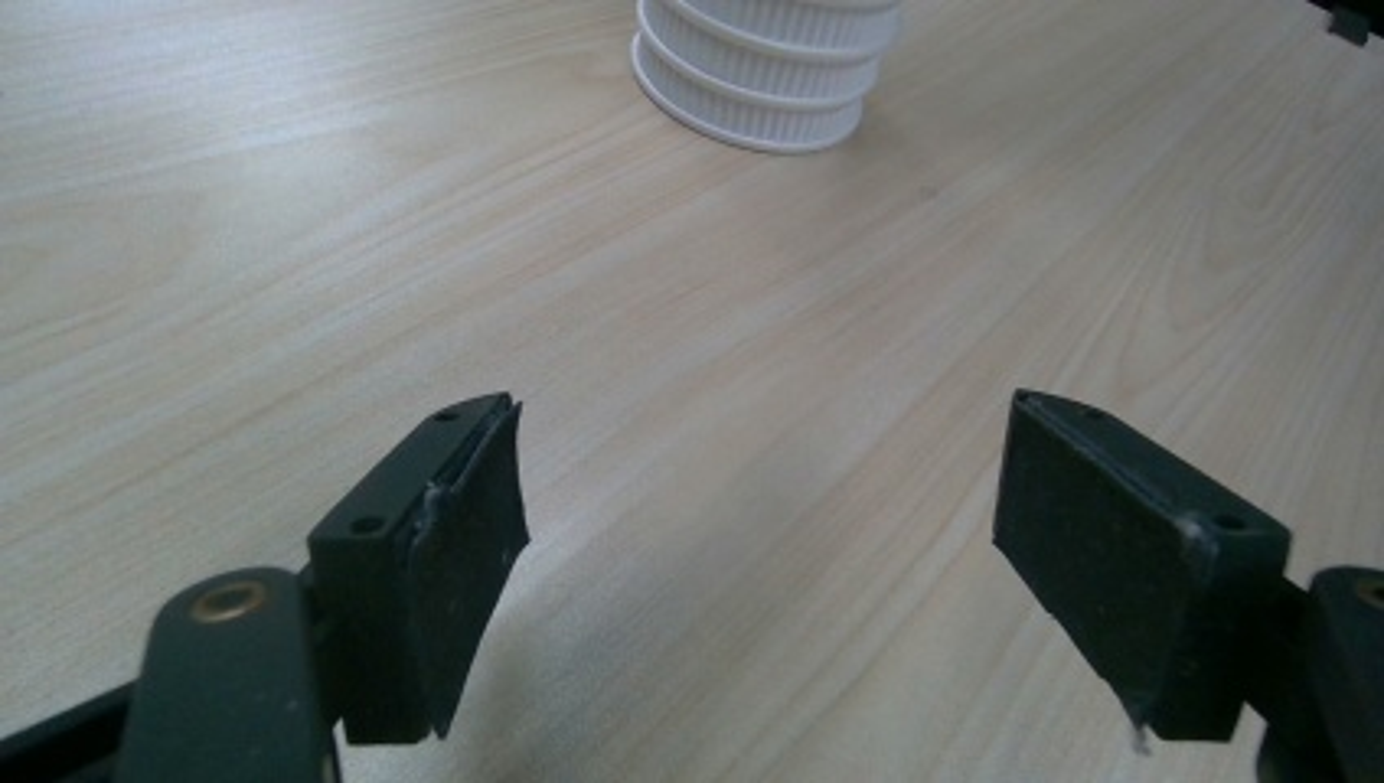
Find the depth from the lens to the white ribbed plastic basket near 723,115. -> I'd say 0.21 meters.
